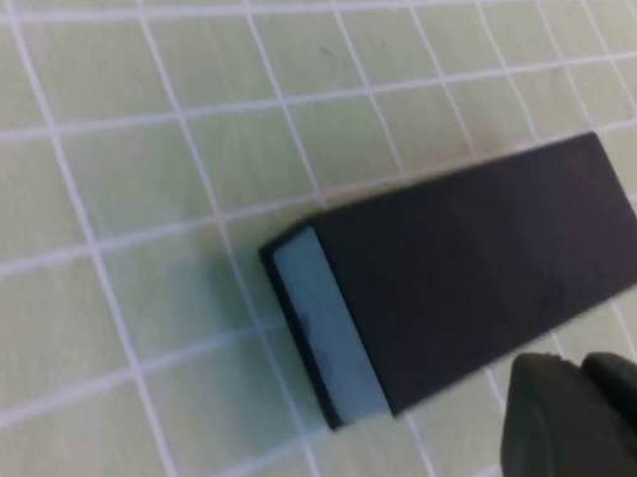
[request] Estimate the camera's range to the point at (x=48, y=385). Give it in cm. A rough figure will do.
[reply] 22 centimeters.
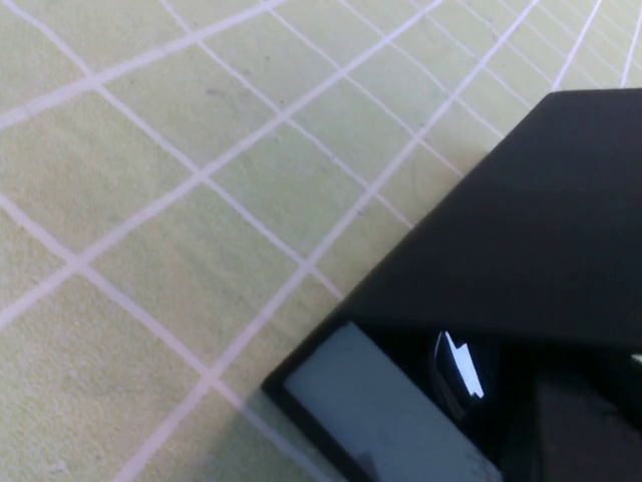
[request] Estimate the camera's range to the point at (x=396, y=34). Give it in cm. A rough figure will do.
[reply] 28 centimeters.
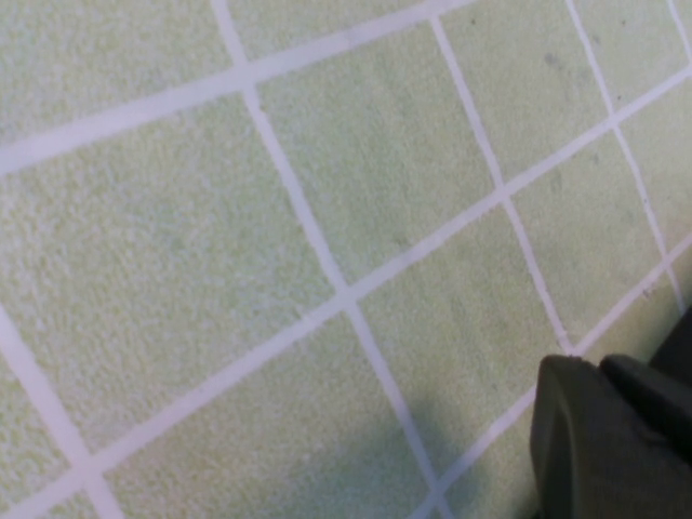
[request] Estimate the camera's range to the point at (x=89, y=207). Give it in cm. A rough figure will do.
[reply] 9 centimeters.
